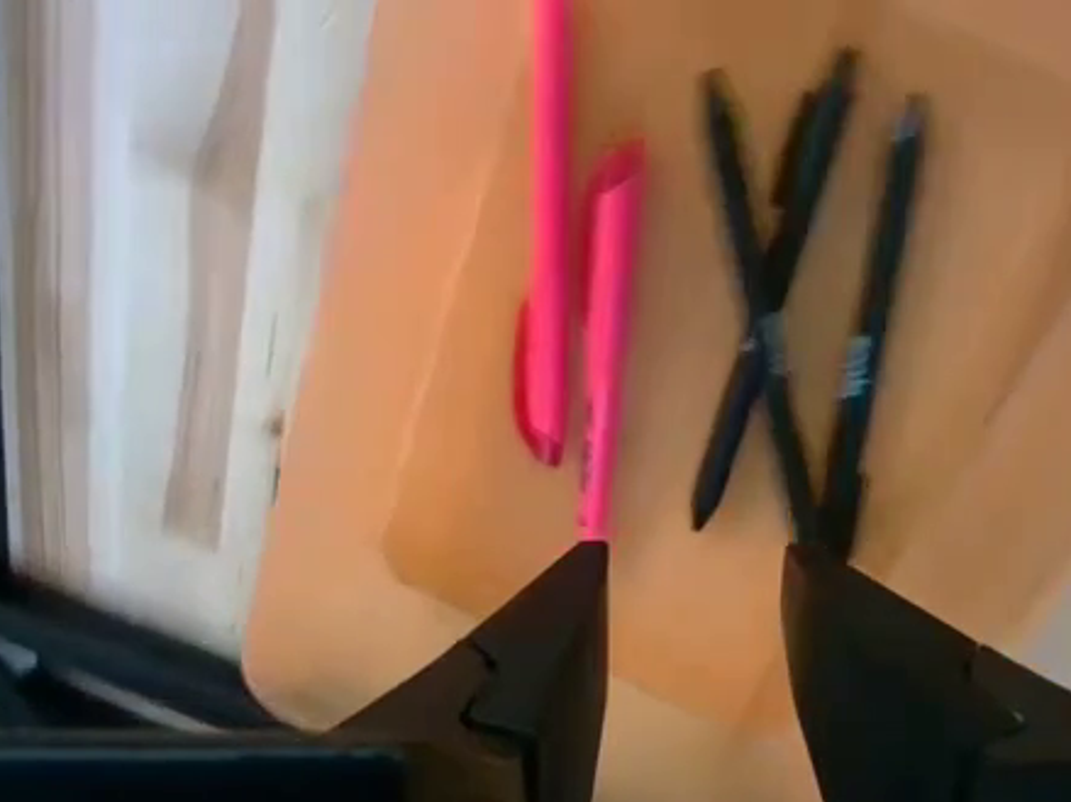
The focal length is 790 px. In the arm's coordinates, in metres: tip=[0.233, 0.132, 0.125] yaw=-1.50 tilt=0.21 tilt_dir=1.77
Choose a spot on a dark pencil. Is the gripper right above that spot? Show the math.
Dark pencil: at (764, 327)
Where the gripper would land: (766, 349)
Error right in the picture ≈ -0.001 m
Error up in the picture ≈ 0.006 m
Picture right, in the arm's axes = (cos(yaw), sin(yaw)) = (cos(-1.50), sin(-1.50)) = (0.071, -0.997)
Picture up, in the arm's axes = (-sin(yaw), cos(yaw)) = (0.997, 0.071)
Move = error right × picture right + error up × picture up = -0.001 × (0.071, -0.997) + 0.006 × (0.997, 0.071) = (0.006, 0.001) m
Goal = tip + move = (0.233, 0.132) + (0.006, 0.001) = (0.239, 0.133) m
Length of the move = √(0.006² + 0.001²) = 0.006 m
Lined up (within 0.02 m)? 0.006 < 0.02, so yes
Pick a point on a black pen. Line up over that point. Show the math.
Black pen: at (862, 366)
Where the gripper would land: (766, 349)
Error right in the picture ≈ 0.028 m
Error up in the picture ≈ -0.005 m
Picture right, in the arm's axes = (cos(yaw), sin(yaw)) = (cos(-1.50), sin(-1.50)) = (0.071, -0.997)
Picture up, in the arm's axes = (-sin(yaw), cos(yaw)) = (0.997, 0.071)
Move = error right × picture right + error up × picture up = 0.028 × (0.071, -0.997) + (-0.005) × (0.997, 0.071) = (-0.003, -0.028) m
Goal = tip + move = (0.233, 0.132) + (-0.003, -0.028) = (0.230, 0.104) m
Length of the move = √((-0.003)² + (-0.028)²) = 0.028 m
Lined up already (within 0.02 m)? 0.028 ≥ 0.02, so no
